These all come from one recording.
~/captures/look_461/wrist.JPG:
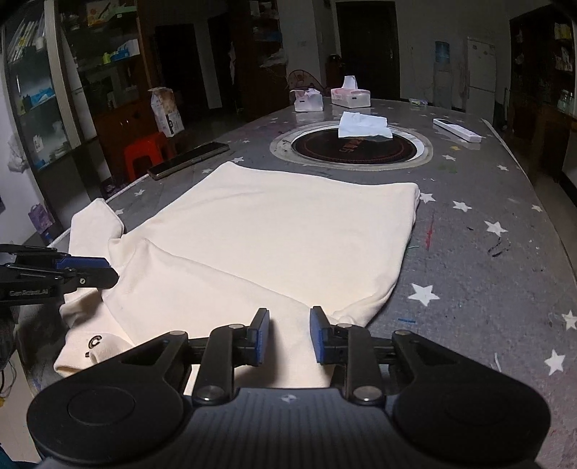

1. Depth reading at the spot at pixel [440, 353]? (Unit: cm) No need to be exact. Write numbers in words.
Seven centimetres
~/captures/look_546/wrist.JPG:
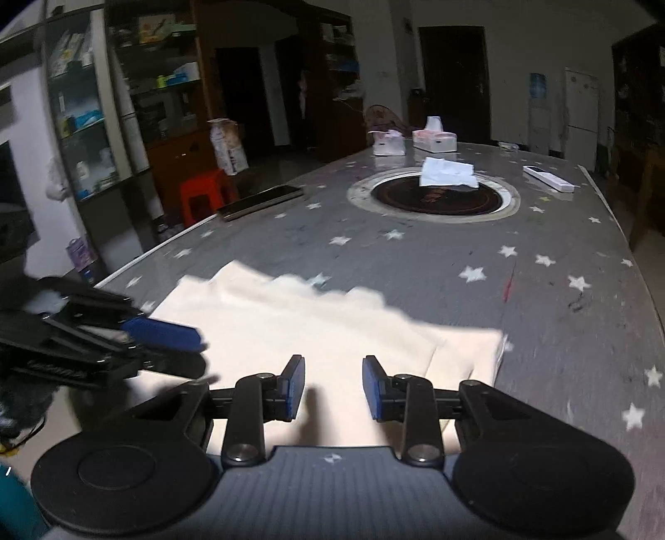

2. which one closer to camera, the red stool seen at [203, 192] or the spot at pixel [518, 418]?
The spot at pixel [518, 418]
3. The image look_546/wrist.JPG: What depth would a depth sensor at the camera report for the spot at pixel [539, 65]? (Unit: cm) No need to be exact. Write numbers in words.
Two hundred seventy-four centimetres
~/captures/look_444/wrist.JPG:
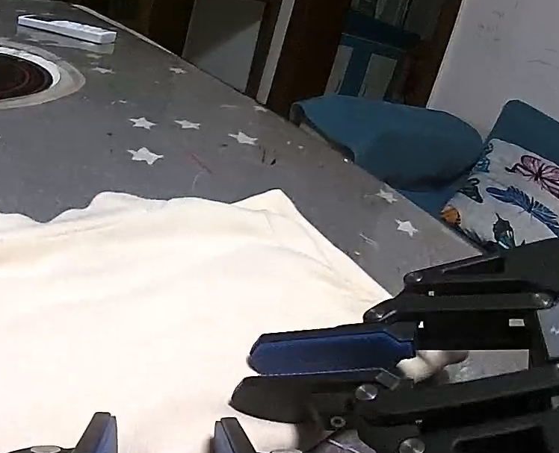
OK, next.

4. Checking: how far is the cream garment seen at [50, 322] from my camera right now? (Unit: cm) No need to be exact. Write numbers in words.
Eighteen centimetres
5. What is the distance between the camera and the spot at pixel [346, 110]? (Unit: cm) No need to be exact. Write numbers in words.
One hundred forty-two centimetres
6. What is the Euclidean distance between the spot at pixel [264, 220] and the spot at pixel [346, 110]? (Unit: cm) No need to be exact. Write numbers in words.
One hundred seventeen centimetres
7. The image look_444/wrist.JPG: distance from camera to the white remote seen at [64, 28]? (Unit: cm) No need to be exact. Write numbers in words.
Seventy-two centimetres
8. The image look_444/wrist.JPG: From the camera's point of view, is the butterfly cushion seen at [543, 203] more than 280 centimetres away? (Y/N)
N
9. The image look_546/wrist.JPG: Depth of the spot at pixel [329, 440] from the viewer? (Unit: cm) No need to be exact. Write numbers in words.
Sixteen centimetres
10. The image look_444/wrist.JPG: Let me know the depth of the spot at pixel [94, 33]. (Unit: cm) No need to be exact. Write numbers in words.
Seventy-two centimetres
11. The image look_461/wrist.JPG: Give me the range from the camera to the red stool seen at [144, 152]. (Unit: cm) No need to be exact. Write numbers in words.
One hundred sixty-eight centimetres
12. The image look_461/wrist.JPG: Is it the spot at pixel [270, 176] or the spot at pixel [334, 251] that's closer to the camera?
The spot at pixel [334, 251]
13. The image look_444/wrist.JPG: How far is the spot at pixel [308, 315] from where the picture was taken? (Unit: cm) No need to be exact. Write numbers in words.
Twenty-five centimetres
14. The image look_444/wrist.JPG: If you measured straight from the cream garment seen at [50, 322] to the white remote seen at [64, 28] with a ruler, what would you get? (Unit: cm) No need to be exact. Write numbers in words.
Sixty-seven centimetres
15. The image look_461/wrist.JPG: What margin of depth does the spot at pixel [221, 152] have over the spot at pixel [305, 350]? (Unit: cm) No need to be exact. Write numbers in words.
Thirty-five centimetres
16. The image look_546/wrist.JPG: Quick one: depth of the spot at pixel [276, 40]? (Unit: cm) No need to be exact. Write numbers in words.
Three hundred sixty-five centimetres
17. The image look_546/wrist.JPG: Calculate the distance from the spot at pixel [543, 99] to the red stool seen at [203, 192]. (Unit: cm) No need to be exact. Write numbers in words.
Four hundred forty-three centimetres
